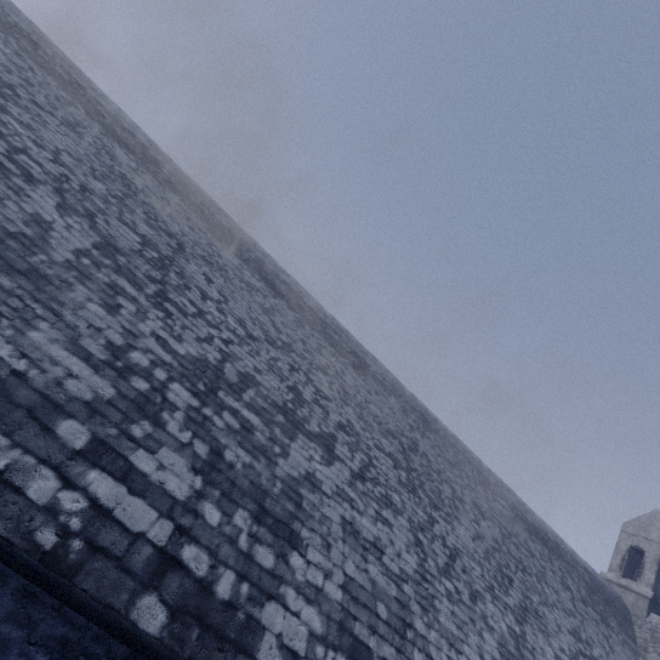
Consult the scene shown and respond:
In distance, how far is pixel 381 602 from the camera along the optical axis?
598 cm

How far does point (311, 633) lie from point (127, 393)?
3.71m

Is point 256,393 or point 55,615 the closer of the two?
point 55,615

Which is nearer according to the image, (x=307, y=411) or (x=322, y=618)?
(x=322, y=618)

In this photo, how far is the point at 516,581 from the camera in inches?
371

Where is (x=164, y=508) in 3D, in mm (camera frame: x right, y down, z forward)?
(-1837, 1995, 4575)

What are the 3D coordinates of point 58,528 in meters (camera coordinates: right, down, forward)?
(-2.45, 1.79, 3.77)

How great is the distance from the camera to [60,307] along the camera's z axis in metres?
5.35

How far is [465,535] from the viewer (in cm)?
916

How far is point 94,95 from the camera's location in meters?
10.3

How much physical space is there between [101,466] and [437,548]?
6.52m

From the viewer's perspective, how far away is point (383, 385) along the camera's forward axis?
39.4 feet

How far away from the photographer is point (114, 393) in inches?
199

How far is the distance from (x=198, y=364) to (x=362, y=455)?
3.93m

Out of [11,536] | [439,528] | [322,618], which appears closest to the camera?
[11,536]

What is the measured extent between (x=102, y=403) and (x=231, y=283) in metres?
4.91

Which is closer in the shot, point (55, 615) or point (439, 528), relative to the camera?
point (55, 615)

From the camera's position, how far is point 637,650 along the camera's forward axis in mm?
12297

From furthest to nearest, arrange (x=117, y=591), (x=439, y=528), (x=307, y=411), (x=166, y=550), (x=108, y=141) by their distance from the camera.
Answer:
(x=108, y=141)
(x=439, y=528)
(x=307, y=411)
(x=166, y=550)
(x=117, y=591)

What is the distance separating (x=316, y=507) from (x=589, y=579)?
13.2m

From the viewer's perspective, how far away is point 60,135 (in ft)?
26.7

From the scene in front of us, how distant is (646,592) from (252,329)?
17.8 meters

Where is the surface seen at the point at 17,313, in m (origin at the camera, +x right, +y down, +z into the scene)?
(-3.71, -0.21, 4.86)
